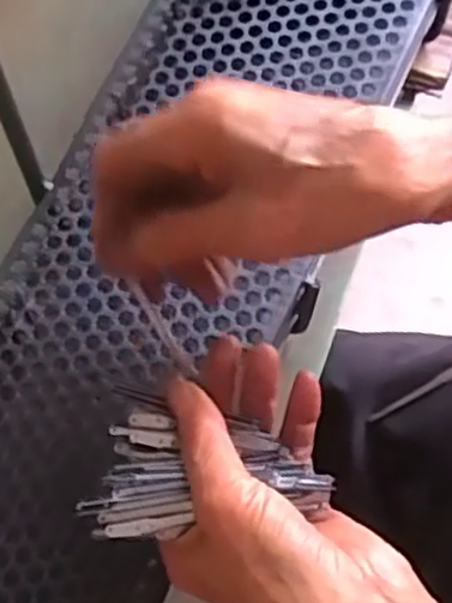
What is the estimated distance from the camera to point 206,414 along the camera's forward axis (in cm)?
32.5

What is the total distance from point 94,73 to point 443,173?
1.121 ft

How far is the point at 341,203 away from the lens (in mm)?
293

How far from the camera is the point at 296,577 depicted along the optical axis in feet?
0.890

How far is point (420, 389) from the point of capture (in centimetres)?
52.0

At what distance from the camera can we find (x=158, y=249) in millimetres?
325

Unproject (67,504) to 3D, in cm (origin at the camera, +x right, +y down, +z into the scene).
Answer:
(-7.4, 9.5, 36.4)

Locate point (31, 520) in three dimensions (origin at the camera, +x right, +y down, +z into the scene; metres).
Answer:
(-0.091, 0.102, 0.362)

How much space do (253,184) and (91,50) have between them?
1.066 ft

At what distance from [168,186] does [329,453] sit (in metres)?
0.272

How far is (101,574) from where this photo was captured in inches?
13.95

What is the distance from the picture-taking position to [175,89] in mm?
455

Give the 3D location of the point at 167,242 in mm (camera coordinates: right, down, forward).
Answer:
(-24, -22, 322)

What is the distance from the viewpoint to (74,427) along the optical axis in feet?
1.234

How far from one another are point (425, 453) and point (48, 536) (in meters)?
0.252

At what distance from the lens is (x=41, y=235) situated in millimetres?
421

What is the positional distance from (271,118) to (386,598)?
171 millimetres

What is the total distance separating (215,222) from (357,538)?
130 mm
